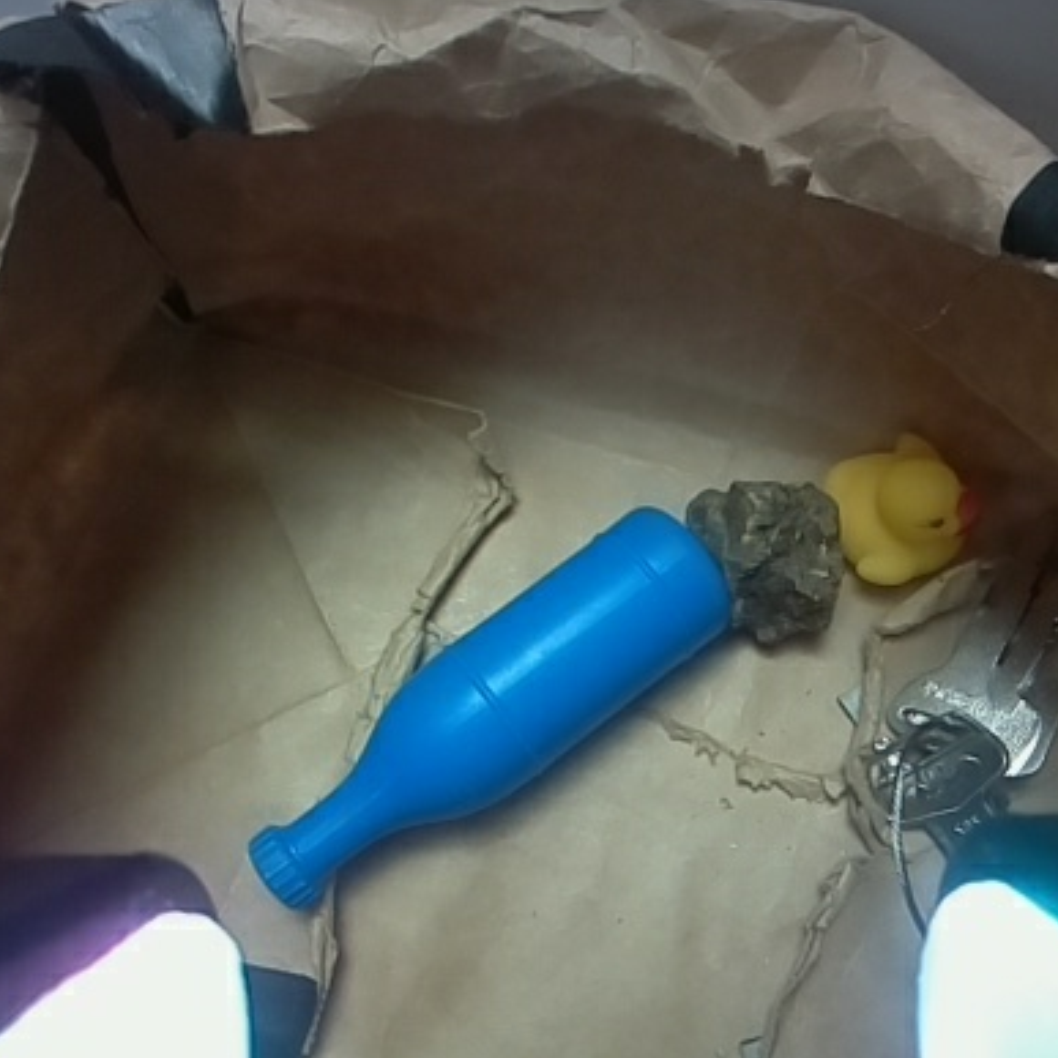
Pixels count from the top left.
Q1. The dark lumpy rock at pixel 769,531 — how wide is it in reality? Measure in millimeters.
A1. About 26 millimeters, judging by the image.

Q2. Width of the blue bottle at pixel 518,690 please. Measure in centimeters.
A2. Just about 3.1 centimeters.

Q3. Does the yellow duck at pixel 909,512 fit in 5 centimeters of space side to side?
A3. Yes

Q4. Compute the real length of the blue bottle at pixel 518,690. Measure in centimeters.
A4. 10.9 centimeters.

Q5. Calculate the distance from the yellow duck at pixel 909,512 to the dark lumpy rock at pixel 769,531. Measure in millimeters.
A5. Around 31 millimeters, point to point.

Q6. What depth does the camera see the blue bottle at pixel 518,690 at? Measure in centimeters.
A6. The depth is 17.8 centimeters.

